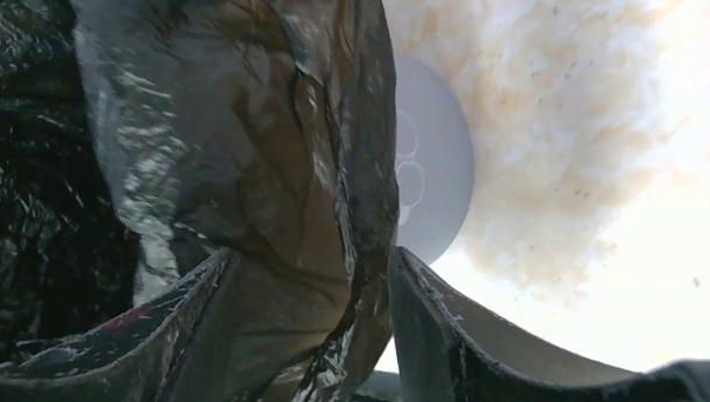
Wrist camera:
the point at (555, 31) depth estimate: 12.9 in
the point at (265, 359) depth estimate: 6.3 in
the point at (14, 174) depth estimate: 11.7 in
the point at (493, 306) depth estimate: 14.8 in
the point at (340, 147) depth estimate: 6.6 in
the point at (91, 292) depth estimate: 12.3 in
